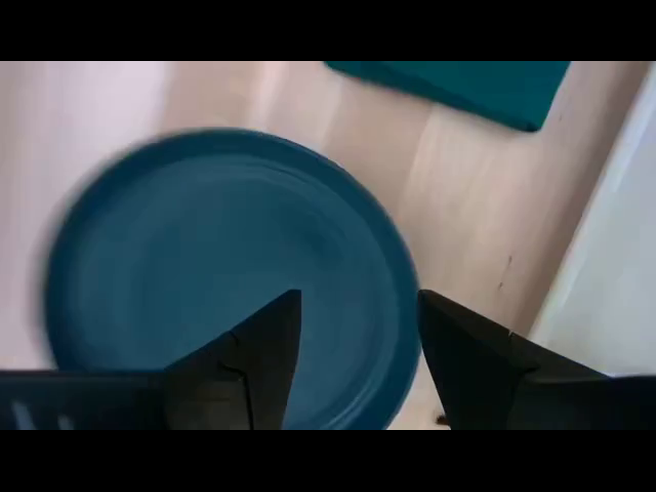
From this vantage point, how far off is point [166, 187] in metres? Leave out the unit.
0.166
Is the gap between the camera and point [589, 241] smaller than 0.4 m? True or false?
True.
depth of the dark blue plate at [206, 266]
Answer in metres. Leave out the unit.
0.177
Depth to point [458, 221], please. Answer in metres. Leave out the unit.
0.181
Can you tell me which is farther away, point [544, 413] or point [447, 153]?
point [447, 153]
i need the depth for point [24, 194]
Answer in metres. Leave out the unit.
0.179
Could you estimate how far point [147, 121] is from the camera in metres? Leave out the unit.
0.174
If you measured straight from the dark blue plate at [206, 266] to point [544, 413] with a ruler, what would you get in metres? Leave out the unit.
0.161
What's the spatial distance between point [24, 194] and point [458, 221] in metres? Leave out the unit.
0.238
